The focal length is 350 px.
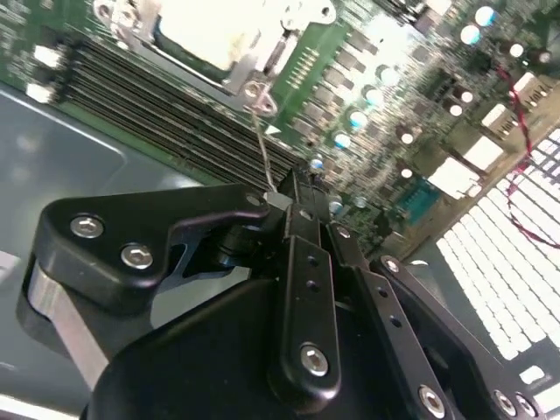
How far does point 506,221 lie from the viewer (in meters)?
0.163

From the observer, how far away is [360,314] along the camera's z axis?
0.088 m

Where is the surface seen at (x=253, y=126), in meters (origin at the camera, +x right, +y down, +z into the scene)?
(-0.014, -0.047, 0.201)

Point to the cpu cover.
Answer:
[241, 77]

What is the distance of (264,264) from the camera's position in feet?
0.359

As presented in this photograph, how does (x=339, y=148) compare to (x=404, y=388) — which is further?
(x=339, y=148)

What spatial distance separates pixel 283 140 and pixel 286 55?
0.047 meters

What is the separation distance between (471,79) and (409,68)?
3.5 cm

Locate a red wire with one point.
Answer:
[515, 105]

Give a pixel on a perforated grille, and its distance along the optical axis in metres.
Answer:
[515, 288], 0.144 metres

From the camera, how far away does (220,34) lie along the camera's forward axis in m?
0.168

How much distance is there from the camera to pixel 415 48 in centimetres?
17.7

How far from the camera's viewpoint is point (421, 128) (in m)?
0.199

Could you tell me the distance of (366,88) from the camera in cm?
18.7

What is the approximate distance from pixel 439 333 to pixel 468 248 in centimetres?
9.7

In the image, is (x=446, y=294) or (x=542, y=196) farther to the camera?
(x=446, y=294)

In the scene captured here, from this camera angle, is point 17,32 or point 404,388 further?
point 17,32

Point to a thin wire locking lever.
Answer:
[262, 144]

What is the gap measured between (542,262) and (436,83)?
0.103 metres

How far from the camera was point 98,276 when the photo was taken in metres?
0.065

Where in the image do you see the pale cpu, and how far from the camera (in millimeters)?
(206, 31), 167 millimeters

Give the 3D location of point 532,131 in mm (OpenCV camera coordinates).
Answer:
(126, -38, 171)
